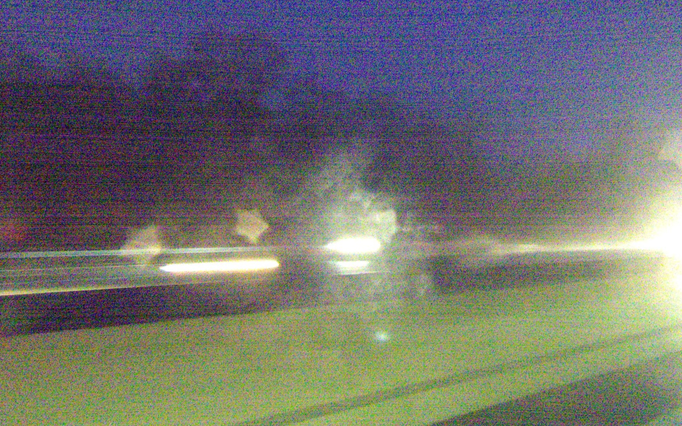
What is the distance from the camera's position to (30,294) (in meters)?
3.85

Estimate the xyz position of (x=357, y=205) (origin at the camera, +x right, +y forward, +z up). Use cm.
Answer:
(215, 5230, 88)

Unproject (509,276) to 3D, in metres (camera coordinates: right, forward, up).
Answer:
(2.84, 6.90, -1.04)

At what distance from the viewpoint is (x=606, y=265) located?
8.42 m

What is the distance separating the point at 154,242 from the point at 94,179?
9100 millimetres

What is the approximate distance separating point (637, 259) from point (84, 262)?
2663cm

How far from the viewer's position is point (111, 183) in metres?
34.9

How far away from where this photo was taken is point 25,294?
12.6 ft

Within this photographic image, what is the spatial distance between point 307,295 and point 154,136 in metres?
36.7

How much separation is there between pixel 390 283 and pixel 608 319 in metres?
2.60

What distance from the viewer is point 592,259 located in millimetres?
8231

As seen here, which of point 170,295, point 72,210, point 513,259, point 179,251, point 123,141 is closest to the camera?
point 170,295

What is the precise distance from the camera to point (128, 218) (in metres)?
31.0

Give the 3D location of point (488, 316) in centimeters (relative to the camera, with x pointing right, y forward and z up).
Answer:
(128, 355, -86)

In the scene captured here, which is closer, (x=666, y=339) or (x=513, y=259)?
(x=666, y=339)

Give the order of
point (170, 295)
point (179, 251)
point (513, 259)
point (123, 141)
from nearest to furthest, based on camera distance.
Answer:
point (170, 295) < point (513, 259) < point (179, 251) < point (123, 141)

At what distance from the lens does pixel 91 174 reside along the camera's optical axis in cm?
3386

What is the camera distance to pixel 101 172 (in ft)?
113

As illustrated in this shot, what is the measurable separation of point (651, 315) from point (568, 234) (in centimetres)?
5667

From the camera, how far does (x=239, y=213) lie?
35.4m

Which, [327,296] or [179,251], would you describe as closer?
[327,296]

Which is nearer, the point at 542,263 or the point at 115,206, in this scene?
the point at 542,263

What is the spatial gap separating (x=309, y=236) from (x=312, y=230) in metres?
1.01
